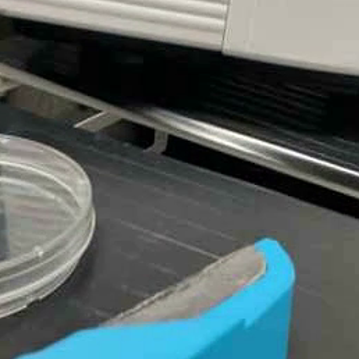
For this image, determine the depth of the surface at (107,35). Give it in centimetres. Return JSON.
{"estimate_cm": 28.6}
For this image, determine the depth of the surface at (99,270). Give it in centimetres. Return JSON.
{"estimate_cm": 17.1}
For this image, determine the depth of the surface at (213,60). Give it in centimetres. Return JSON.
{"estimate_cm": 28.6}
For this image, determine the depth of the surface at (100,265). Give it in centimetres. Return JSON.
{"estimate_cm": 17.4}
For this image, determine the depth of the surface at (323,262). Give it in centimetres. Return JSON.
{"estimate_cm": 18.5}
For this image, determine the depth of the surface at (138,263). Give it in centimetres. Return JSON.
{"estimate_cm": 17.5}
